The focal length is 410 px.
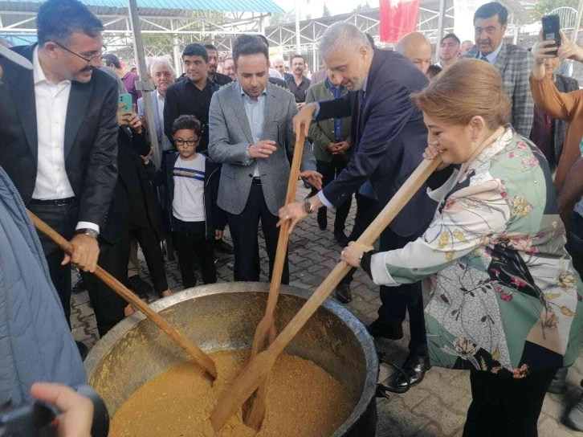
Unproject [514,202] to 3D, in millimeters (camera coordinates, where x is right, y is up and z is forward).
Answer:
(794, 59, 1468)

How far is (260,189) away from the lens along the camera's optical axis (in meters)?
3.23

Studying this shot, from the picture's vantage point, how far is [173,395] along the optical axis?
2.53 m

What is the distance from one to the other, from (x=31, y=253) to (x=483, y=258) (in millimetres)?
1651

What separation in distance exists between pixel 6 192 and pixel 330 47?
187 centimetres

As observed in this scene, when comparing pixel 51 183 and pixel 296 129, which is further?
pixel 296 129

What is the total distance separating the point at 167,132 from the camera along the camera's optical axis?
13.6 ft

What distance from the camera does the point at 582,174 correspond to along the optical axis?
236 centimetres

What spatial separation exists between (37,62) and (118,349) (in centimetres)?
166

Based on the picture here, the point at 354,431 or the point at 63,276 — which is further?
the point at 63,276

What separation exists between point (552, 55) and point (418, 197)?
1406 millimetres

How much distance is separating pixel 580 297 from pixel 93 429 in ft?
5.83

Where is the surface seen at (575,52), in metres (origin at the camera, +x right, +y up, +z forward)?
(1.92, 1.12, 2.78)

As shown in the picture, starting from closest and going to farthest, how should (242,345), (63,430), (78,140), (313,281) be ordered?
(63,430) < (78,140) < (242,345) < (313,281)

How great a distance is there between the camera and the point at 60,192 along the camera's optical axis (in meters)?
2.48

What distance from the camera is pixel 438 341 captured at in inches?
69.1

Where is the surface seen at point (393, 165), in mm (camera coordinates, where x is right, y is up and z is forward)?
(645, 339, 2617)

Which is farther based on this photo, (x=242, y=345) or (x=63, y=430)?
(x=242, y=345)

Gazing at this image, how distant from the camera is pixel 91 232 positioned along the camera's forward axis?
8.10ft

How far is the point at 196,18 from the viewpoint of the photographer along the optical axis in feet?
24.0

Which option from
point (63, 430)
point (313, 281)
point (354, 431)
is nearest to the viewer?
point (63, 430)

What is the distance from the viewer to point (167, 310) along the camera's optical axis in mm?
2545

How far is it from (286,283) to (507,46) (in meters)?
3.10
